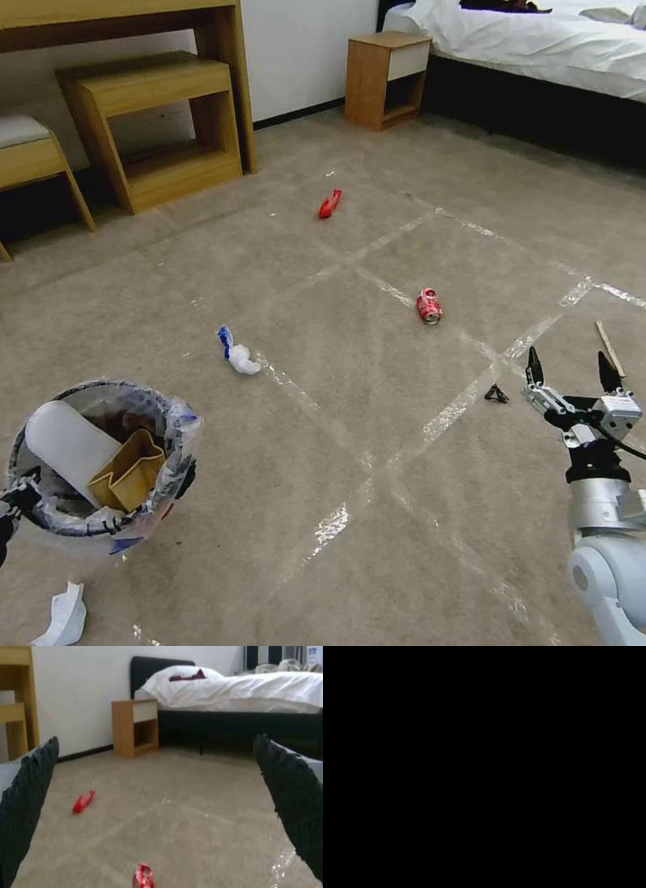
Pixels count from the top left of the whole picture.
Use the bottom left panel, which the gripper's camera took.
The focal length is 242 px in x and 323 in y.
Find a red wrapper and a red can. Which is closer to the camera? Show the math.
Red wrapper: at (83, 800), depth ≈ 143.7 cm
Red can: at (144, 880), depth ≈ 79.1 cm
Comparison: 79.1 < 143.7
Closer: red can
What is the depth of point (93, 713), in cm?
268.0
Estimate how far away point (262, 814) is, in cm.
124.3
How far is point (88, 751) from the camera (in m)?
2.656
